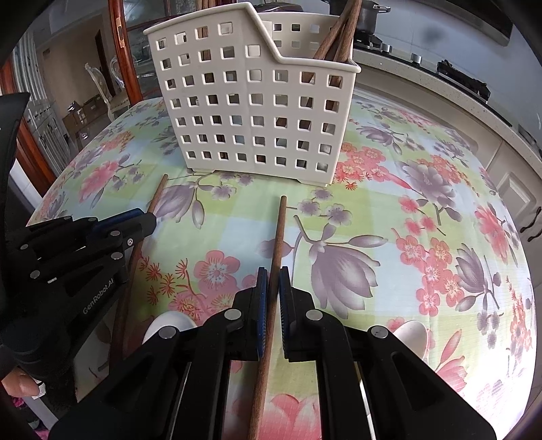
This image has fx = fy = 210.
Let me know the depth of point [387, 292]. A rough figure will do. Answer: 0.12 m
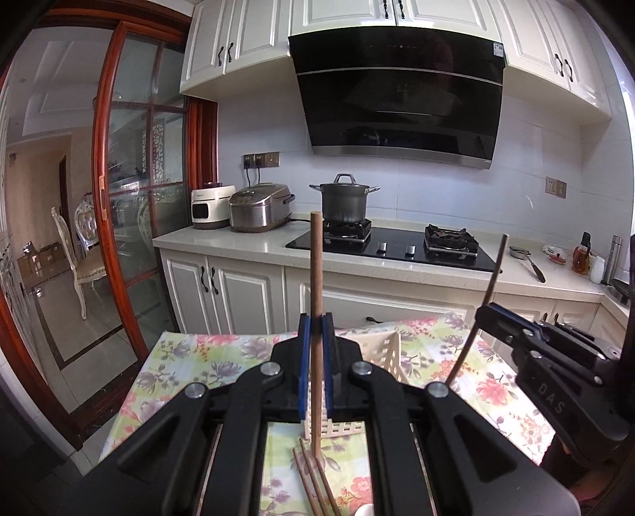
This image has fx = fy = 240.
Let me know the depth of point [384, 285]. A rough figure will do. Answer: 0.76 m
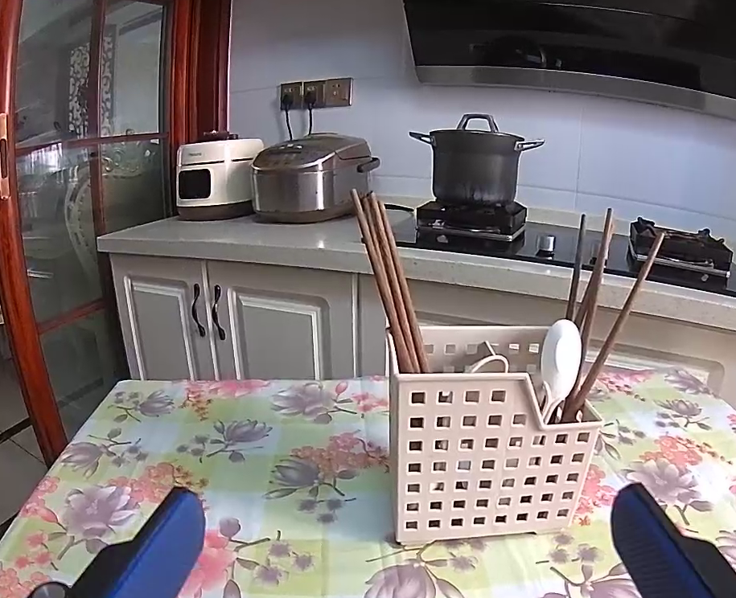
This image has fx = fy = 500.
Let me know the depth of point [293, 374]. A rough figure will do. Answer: 1.06 m
